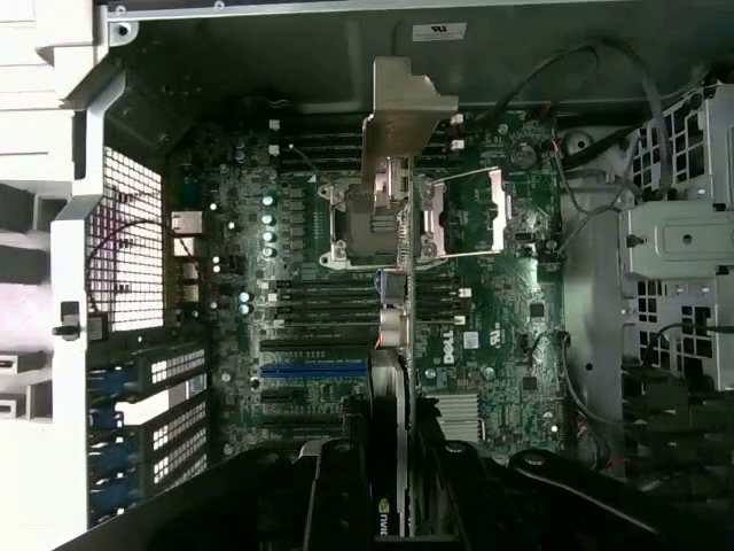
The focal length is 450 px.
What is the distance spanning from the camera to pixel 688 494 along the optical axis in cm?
27.8

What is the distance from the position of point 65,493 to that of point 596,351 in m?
0.37

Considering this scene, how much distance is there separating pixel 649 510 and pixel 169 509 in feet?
0.28

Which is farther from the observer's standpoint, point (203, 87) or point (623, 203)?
point (623, 203)

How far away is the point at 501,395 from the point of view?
0.35 metres

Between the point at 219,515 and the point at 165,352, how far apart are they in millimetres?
228

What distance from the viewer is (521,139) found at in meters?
0.36

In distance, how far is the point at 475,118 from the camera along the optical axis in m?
0.35

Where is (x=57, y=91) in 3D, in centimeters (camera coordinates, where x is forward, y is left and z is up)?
(22.6, 15.6, 9.6)

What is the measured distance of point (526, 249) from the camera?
35.3 cm

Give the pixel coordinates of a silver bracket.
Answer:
[404,109]

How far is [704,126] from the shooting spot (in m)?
0.29

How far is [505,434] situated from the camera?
354mm

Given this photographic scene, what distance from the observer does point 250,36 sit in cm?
24.8

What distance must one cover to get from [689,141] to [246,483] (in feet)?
1.15

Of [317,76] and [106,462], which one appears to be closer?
[106,462]

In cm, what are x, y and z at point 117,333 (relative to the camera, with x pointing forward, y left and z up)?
(27.0, 15.0, -3.2)

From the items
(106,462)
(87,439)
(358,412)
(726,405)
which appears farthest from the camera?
(726,405)
